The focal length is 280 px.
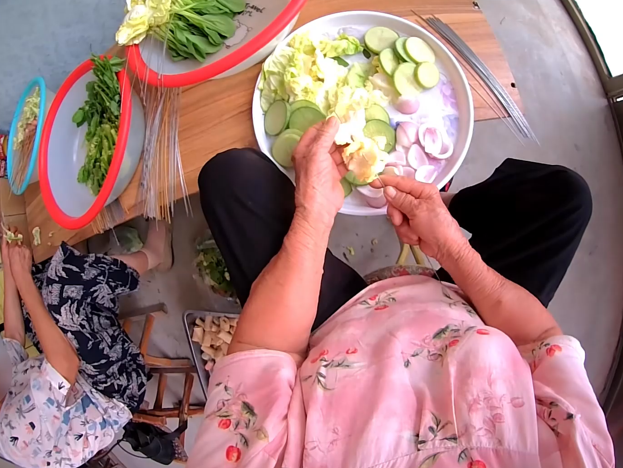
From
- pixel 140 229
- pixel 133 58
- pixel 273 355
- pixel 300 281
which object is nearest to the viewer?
pixel 273 355

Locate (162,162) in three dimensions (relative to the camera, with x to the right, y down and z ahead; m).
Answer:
(-0.302, -0.143, 0.495)

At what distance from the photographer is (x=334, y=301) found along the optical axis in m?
0.37

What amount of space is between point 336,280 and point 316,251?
8.0cm

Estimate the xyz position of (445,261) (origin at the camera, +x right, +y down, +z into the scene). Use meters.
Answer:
(0.167, 0.035, 0.320)

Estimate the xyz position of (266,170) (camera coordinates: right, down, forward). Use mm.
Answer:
(-58, -82, 350)

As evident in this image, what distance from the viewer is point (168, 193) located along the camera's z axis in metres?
0.50

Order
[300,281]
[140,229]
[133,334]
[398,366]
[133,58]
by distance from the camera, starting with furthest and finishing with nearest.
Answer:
[133,334] → [140,229] → [133,58] → [300,281] → [398,366]

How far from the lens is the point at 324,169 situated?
319 mm

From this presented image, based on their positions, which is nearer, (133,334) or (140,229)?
(140,229)

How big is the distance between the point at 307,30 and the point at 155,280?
0.94m

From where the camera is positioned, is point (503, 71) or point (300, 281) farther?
point (503, 71)

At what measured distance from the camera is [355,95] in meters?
0.39

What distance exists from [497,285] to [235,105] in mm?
498

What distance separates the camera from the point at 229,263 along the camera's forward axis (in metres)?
0.35

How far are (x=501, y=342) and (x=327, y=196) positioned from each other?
25.0 cm

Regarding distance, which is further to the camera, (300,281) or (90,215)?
(90,215)

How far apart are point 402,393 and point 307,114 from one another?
1.260 ft

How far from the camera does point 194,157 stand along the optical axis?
0.48 meters

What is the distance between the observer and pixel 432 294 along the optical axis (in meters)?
0.33

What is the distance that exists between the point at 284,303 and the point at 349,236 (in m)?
0.48

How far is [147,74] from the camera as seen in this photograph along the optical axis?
1.151ft

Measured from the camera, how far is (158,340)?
0.94 meters
